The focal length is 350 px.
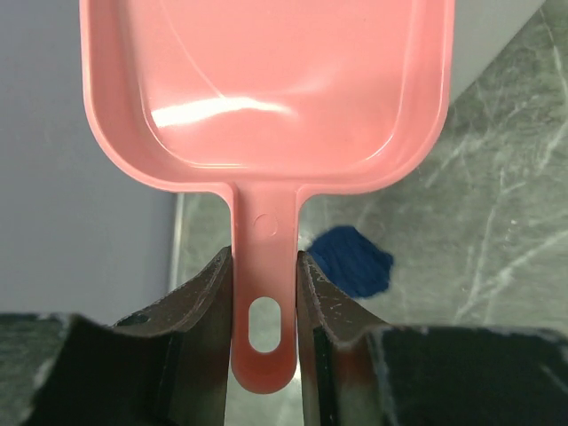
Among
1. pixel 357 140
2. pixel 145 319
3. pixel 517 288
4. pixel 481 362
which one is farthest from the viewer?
pixel 517 288

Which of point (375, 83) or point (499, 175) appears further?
point (499, 175)

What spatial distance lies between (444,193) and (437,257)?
0.077 meters

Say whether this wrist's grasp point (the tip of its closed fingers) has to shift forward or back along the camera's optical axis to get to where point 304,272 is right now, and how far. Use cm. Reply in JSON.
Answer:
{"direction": "back", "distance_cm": 3.6}

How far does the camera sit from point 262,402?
0.418 m

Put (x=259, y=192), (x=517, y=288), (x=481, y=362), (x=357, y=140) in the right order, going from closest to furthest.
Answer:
(x=481, y=362) → (x=259, y=192) → (x=357, y=140) → (x=517, y=288)

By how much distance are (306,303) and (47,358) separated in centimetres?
6.5

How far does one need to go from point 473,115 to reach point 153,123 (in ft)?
1.319

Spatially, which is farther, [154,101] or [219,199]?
[219,199]

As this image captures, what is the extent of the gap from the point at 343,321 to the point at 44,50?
14.69 inches

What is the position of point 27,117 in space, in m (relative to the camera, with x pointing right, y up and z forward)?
(-0.220, 0.084, 0.296)

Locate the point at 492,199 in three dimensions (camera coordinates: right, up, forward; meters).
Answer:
(0.243, 0.019, 0.400)

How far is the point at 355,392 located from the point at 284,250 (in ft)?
0.291

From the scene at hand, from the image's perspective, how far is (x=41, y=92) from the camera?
30.9 centimetres

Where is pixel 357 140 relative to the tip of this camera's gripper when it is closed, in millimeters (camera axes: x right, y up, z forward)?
(39, 51, 7)

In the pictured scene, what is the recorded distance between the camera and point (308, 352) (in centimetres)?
8.2

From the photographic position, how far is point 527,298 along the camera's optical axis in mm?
375

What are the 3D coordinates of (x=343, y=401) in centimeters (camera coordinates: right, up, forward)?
(1.0, -3.0, 5.5)

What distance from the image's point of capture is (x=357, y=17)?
14.7 centimetres

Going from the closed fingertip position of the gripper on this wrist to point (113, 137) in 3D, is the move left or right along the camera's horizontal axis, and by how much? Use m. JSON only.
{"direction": "left", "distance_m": 0.060}

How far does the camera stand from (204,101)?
0.505 ft

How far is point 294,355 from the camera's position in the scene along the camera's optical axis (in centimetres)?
13.7

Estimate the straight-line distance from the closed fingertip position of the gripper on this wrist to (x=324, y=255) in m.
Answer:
0.279

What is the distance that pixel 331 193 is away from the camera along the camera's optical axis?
0.439 ft

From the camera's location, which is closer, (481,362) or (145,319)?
(481,362)

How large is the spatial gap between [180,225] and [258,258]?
374mm

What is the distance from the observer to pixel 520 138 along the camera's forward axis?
1.327 feet
